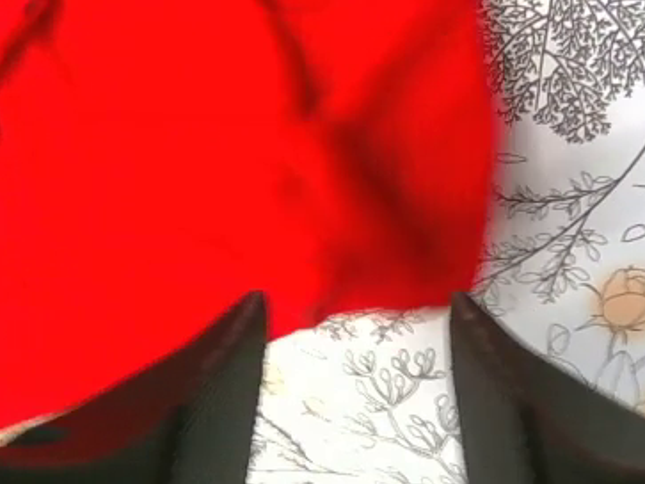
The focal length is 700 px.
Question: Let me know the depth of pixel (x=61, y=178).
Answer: Roughly 25.0 centimeters.

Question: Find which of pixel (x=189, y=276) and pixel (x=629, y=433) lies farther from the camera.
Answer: Pixel (x=189, y=276).

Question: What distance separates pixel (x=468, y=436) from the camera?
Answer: Roughly 12.7 centimeters.

